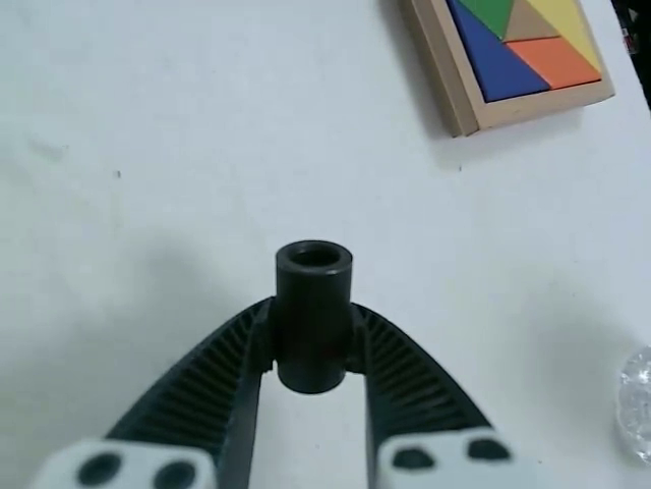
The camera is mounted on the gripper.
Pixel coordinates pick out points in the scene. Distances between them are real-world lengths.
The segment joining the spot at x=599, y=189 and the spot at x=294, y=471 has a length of 22.4 cm.
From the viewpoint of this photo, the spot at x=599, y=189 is 26.1 cm away.
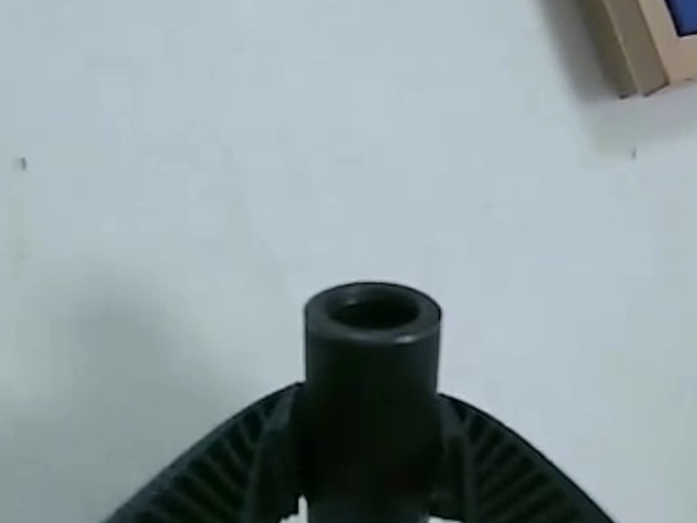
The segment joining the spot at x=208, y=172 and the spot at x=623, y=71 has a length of 10.9 cm.
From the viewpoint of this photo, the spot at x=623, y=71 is 20.1 cm away.
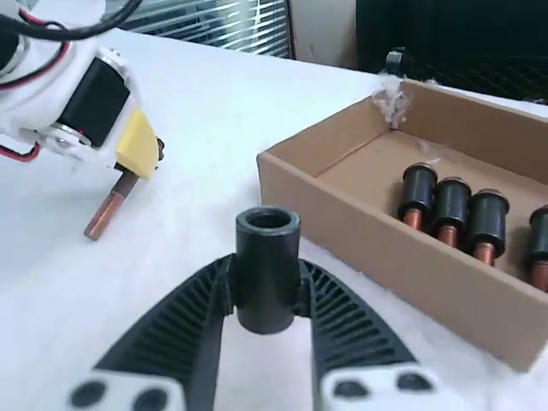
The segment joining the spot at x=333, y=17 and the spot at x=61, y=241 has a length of 88.5 cm.
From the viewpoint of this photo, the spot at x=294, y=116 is 34.8 cm away.
